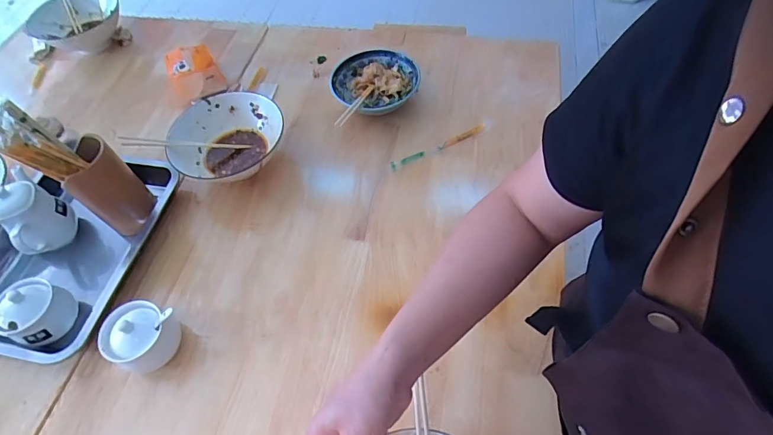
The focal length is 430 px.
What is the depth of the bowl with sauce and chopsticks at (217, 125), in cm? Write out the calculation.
Edge pixels: (166, 136), (282, 135)
True size ≈ 20.8 cm
Apparent size = √((282 − 166)² + (136 − 135)²) = 116 px
Distance from the camera = focal length × true size / apparent size = 430 × 20.8 / 116 = 77.1 cm
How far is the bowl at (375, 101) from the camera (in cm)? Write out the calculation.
Edge pixels: (329, 82), (420, 82)
True size ≈ 17.8 cm
Apparent size = 420 − 329 = 91 px
Distance from the camera = focal length × true size / apparent size = 430 × 17.8 / 91 = 84.1 cm
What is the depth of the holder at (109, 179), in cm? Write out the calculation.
Edge pixels: (75, 150), (150, 214)
True size ≈ 15.8 cm
Apparent size = √((150 − 75)² + (214 − 150)²) = 99 px
Distance from the camera = focal length × true size / apparent size = 430 × 15.8 / 99 = 68.6 cm
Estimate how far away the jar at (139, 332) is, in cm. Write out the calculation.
Edge pixels: (97, 338), (181, 338)
True size ≈ 11.6 cm
Apparent size = 181 − 97 = 84 px
Distance from the camera = focal length × true size / apparent size = 430 × 11.6 / 84 = 59.4 cm
